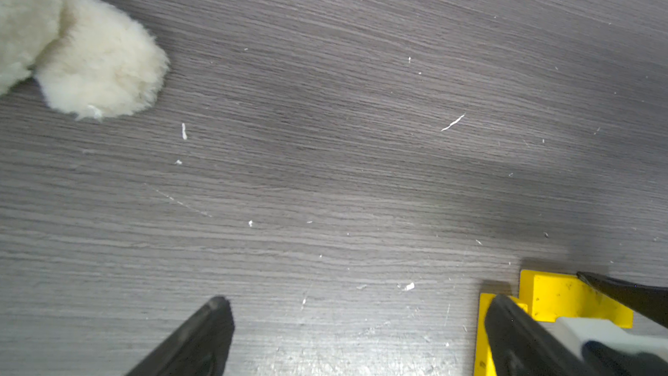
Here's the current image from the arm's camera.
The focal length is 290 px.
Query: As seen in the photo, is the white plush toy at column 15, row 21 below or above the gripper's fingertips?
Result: above
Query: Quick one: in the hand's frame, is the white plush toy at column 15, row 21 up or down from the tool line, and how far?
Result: up by 0.080 m
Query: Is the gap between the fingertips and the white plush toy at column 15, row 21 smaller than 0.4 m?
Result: yes
